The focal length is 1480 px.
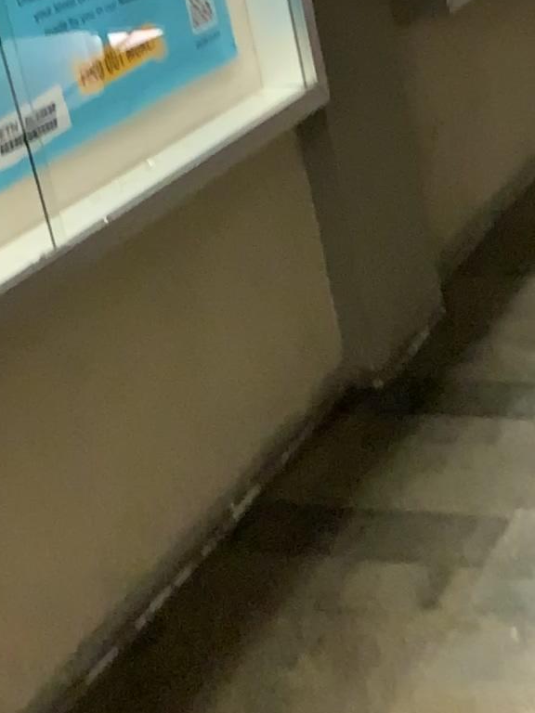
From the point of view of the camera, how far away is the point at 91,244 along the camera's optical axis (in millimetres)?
2451

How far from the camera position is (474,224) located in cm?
410

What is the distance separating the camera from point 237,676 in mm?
2519

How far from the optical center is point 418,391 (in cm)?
338

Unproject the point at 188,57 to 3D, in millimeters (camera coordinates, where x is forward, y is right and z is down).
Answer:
(2778, -150, -570)

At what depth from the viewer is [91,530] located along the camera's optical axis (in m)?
2.60

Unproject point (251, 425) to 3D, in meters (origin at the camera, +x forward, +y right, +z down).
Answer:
(3.08, -0.03, 0.14)

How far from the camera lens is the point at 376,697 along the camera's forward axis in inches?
93.7

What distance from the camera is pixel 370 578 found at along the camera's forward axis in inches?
106

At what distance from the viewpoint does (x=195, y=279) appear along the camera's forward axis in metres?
2.86

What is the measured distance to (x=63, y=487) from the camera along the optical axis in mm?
2527

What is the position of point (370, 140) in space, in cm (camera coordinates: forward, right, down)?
(334, 23, -49)
